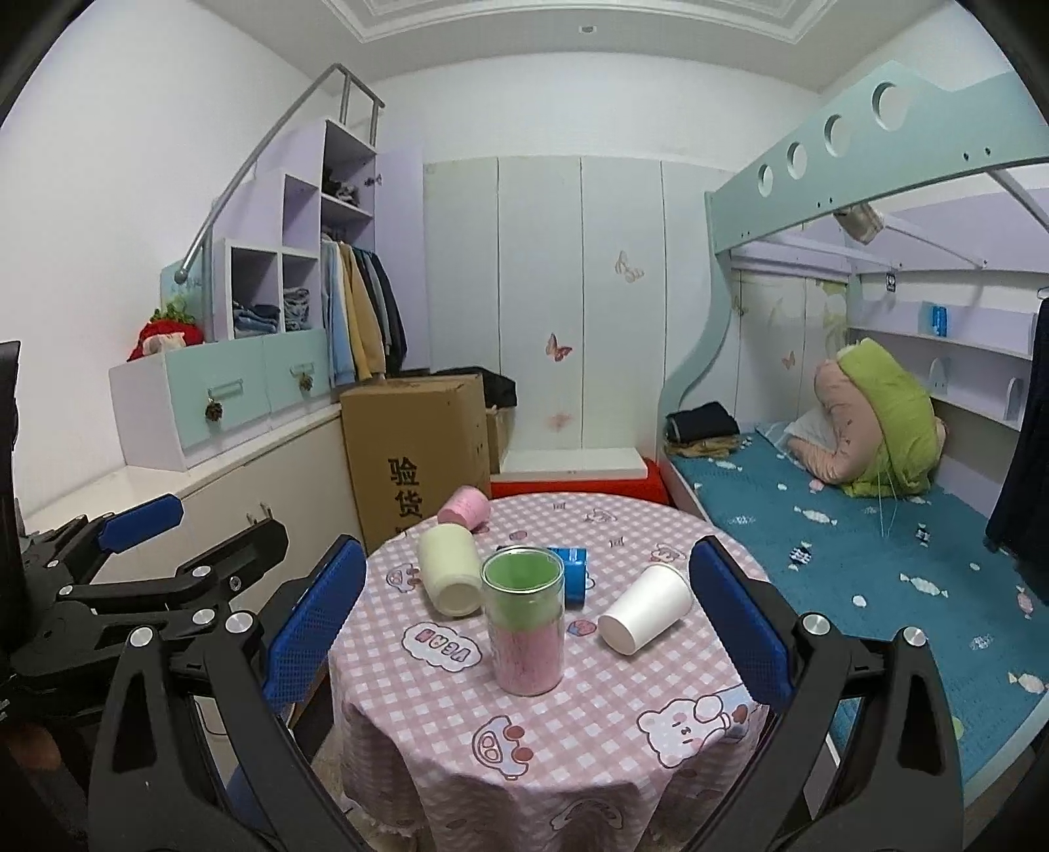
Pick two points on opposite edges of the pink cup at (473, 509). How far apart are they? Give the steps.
Real size ≈ 7.5 cm
Opposite edges: (445, 502), (490, 514)
Apparent size = √((490 - 445)² + (514 - 502)²) = 47 px
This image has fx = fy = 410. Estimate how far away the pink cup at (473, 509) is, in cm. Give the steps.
Distance from the camera = focal length · real size / apparent size = 410 · 7.5 / 47 = 65.4 cm
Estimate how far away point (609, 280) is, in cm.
179.2
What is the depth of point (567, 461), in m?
1.829
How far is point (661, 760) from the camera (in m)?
0.229
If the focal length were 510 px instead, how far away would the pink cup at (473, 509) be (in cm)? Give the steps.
Distance from the camera = focal length · real size / apparent size = 510 · 7.5 / 47 = 81.4 cm
